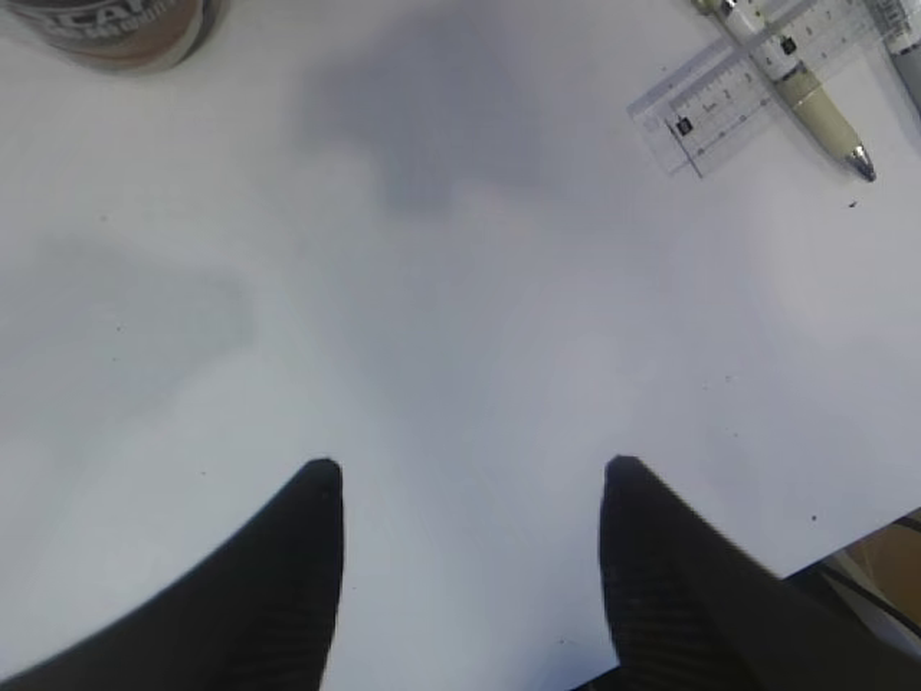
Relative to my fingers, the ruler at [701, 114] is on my right.
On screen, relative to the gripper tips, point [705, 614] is lower.
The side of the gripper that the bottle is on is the left.
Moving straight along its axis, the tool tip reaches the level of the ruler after 17.5 centimetres.
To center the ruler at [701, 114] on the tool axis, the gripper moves 8.6 centimetres to the right and 5.0 centimetres up.
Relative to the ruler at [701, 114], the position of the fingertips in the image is lower.
